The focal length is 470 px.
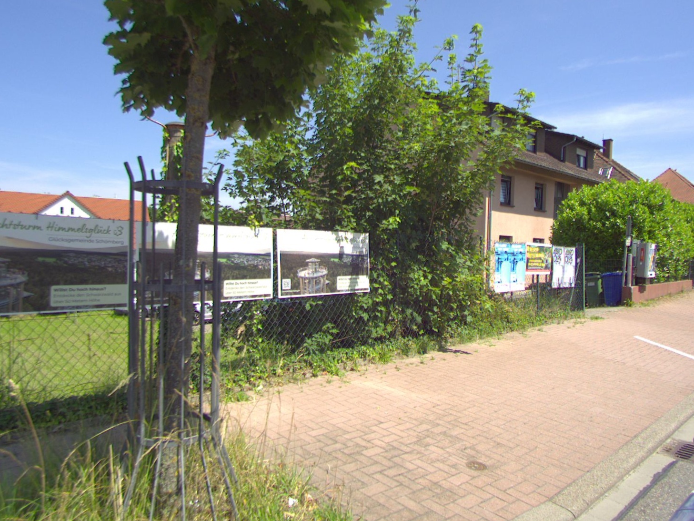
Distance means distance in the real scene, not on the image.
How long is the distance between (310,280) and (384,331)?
2556 mm

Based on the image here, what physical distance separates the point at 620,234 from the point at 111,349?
17285 mm

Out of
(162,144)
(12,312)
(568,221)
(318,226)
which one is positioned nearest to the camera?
(12,312)

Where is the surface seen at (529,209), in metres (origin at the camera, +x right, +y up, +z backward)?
(9.02, 2.42, -23.79)

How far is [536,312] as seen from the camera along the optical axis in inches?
374

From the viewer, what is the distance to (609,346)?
764 cm

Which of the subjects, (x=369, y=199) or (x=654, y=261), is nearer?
(x=369, y=199)

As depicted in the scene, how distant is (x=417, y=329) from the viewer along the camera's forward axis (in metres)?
6.75

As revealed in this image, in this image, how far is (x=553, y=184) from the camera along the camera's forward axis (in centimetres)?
2525

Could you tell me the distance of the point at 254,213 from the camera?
5.82 m

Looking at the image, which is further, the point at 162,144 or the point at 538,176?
the point at 538,176

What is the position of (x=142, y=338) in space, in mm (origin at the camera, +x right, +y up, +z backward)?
(-7304, -2675, -16619)

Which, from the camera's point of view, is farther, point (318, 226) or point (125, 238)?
point (318, 226)

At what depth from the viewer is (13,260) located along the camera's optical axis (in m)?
3.24

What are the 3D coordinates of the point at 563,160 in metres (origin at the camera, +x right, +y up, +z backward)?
(11.95, 5.30, -26.65)

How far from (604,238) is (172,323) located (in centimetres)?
1640

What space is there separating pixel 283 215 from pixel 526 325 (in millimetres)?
5104

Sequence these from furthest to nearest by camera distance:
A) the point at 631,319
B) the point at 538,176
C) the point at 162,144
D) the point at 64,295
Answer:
1. the point at 538,176
2. the point at 631,319
3. the point at 162,144
4. the point at 64,295

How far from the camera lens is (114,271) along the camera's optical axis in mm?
3755

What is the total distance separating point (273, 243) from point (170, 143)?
137cm

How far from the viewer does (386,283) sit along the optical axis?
20.7ft

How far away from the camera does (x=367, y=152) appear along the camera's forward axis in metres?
6.87

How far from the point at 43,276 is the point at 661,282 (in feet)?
60.7
